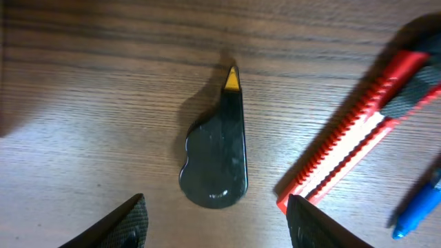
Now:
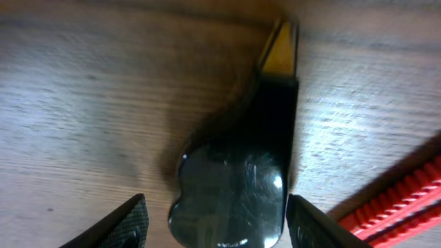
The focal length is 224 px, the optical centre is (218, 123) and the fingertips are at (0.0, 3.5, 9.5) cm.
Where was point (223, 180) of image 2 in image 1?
[210, 150]
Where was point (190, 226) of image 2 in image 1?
[192, 181]
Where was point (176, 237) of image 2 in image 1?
[184, 191]
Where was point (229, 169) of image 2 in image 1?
[212, 141]
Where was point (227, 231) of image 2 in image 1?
[214, 184]
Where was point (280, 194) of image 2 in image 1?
[242, 156]
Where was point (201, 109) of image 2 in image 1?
[197, 110]
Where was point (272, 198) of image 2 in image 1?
[237, 159]
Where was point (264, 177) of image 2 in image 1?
[232, 145]
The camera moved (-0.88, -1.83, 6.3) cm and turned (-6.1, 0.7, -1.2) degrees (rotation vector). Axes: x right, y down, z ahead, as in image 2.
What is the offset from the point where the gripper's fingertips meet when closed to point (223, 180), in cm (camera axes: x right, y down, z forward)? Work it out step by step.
In image 1: (210, 150)
Lens distortion: small
Without the rotation = (210, 150) rotated by (6.1, -0.7, 1.2) degrees = (207, 126)
Disparity in y = 126 - 180 = -54 px
Pixels from centre = 126 - 123 = 3 px
Depth = (focal length * move down - pixels from centre * move ahead) / disparity = (224 * (-1.83) - 3 * 6.3) / (-54) = (-409.92 - 18.9) / (-54) = -428.82 / (-54) = 7.9 cm
Right of the camera = (x - centre x) * depth / focal length = (223 - 218) * 7.9 / 224 = 0.2 cm
Down from the camera = (y - centre y) * depth / focal length = (180 - 123) * 7.9 / 224 = 2.0 cm
From the fingertips = (right, down, depth) - fingertips = (0.2, 2.0, 7.9) - (0.0, 3.5, 9.5) = (0.2, -1.5, -1.6) cm
Between the fingers? no
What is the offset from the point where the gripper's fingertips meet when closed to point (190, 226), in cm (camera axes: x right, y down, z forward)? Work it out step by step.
In image 1: (192, 181)
Lens distortion: small
Without the rotation = (192, 181) rotated by (6.1, -0.7, 1.2) degrees = (189, 156)
Disparity in y = 156 - 226 = -70 px
Pixels from centre = 156 - 123 = 33 px
Depth = (focal length * move down - pixels from centre * move ahead) / disparity = (224 * (-1.83) - 33 * 6.3) / (-70) = (-409.92 - 207.9) / (-70) = -617.82 / (-70) = 8.8 cm
Right of the camera = (x - centre x) * depth / focal length = (190 - 218) * 8.8 / 224 = -1.1 cm
Down from the camera = (y - centre y) * depth / focal length = (226 - 123) * 8.8 / 224 = 4.0 cm
From the fingertips = (right, down, depth) - fingertips = (-1.1, 4.0, 8.8) - (0.0, 3.5, 9.5) = (-1.1, 0.5, -0.7) cm
Between the fingers? yes
